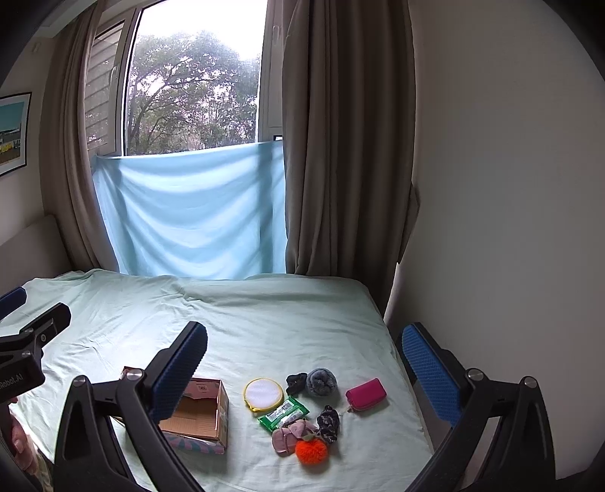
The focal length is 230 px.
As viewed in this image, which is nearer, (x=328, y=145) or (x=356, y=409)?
(x=356, y=409)

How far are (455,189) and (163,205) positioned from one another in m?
1.343

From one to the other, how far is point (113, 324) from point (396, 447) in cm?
109.1

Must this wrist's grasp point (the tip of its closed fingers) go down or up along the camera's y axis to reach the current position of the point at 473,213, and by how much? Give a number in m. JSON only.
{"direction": "up", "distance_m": 0.170}

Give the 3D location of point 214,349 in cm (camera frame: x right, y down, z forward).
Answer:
(-29.7, 30.4, 69.7)

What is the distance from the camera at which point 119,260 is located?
1.201 meters

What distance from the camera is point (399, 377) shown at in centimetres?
60.3

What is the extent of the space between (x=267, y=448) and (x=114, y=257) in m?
1.438

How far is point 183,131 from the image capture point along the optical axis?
955 millimetres

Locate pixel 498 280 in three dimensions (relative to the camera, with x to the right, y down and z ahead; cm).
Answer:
(51.0, 5.6, 44.4)

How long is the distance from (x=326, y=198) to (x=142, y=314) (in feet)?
2.997

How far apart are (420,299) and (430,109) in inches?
30.19

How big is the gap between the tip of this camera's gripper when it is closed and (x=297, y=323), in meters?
0.726

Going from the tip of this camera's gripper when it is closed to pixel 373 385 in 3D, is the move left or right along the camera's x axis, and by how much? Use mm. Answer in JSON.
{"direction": "right", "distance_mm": 194}

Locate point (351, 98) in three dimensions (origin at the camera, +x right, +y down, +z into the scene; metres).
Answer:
(0.193, -0.633, 0.748)

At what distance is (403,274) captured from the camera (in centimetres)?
102.0

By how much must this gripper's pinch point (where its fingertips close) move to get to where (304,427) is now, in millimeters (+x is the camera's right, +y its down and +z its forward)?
(3, 360, 311)

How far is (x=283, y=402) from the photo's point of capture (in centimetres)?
54.4

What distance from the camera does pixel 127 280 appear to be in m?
0.962

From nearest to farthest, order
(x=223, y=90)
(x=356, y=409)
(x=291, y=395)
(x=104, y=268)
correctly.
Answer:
(x=356, y=409) < (x=291, y=395) < (x=223, y=90) < (x=104, y=268)

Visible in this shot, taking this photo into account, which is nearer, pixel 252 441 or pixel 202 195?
pixel 252 441

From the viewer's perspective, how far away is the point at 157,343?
677mm

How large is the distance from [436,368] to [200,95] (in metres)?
1.317

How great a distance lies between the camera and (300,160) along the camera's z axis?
832mm

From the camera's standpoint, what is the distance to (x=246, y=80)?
871mm

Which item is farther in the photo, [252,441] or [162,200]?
[162,200]

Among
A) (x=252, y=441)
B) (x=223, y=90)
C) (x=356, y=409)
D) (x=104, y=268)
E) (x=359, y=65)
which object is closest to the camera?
(x=252, y=441)
